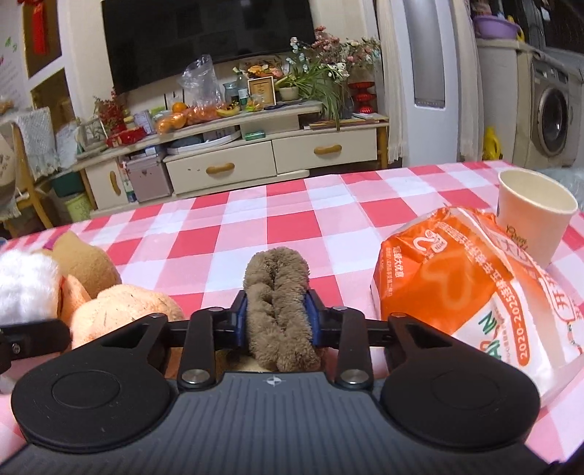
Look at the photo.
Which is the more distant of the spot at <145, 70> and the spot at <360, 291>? the spot at <145, 70>
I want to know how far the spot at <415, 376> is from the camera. 53 mm
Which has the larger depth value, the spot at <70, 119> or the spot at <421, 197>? the spot at <70, 119>
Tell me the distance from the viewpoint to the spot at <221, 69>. 1241 mm
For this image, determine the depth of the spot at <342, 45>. 1156 mm
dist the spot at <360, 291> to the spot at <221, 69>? 1444 mm
